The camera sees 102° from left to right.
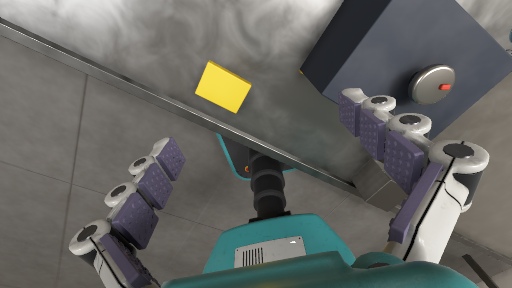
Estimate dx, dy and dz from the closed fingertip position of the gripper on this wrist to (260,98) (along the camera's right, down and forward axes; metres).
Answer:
(0.009, -0.073, 0.239)

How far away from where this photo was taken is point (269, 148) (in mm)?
431

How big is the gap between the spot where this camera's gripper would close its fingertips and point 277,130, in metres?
0.28

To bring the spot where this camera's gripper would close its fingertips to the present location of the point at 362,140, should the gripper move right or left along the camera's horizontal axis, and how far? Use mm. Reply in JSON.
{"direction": "right", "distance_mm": 60}

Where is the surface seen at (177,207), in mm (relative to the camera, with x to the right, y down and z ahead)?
(-664, 537, 1776)

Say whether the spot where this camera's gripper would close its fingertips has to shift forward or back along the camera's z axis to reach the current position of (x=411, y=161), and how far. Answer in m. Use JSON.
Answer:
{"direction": "back", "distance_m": 0.071}

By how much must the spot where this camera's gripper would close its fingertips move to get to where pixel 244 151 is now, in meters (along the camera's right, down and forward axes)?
(-0.065, 0.054, 1.051)

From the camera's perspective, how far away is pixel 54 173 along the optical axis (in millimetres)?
1544

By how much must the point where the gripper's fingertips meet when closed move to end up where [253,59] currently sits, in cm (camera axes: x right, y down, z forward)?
(-0.4, -13.0, 20.2)

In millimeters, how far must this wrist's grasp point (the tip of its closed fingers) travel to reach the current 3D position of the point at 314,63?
213

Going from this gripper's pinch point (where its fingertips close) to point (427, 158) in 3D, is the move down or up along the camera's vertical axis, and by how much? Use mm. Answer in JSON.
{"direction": "down", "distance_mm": 17}

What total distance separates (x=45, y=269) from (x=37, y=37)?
10.064 ft

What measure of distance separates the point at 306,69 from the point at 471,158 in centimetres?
29.0

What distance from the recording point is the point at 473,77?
247 mm

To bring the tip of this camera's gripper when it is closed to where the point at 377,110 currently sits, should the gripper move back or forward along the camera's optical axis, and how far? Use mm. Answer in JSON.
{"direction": "back", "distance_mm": 44}

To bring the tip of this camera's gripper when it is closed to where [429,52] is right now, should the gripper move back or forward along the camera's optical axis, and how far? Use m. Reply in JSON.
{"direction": "forward", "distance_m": 0.081}

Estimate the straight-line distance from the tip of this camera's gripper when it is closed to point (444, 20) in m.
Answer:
0.23

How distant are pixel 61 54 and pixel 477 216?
3.362 ft

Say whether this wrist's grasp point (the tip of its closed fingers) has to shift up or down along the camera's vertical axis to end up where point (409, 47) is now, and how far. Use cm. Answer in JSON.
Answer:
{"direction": "up", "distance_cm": 9.3}

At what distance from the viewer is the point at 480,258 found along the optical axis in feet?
7.78
